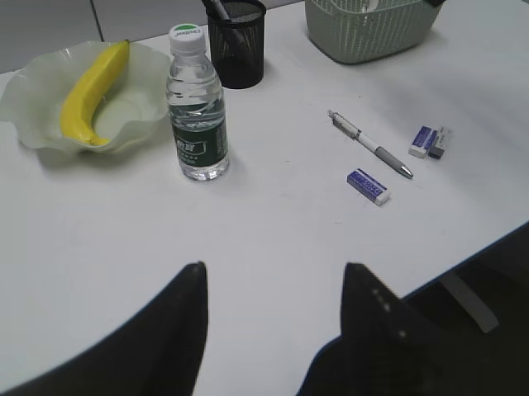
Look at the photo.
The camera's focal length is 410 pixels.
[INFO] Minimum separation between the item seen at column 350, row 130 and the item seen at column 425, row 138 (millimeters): 25
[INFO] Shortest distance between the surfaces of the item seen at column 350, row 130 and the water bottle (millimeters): 162
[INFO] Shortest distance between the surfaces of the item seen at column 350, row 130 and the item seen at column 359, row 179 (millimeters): 39
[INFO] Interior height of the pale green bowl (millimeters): 52
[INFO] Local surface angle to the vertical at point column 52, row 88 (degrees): 29
